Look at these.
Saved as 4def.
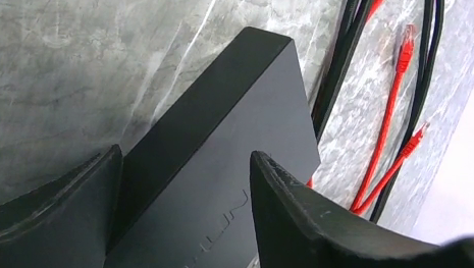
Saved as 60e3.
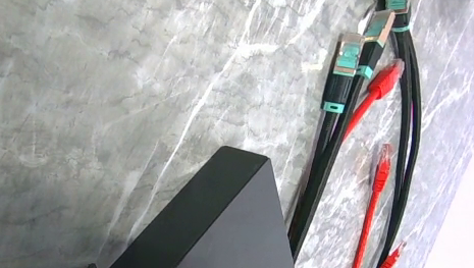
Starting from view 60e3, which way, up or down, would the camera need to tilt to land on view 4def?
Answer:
down
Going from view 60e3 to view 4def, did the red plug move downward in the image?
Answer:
no
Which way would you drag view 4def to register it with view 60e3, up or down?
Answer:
down
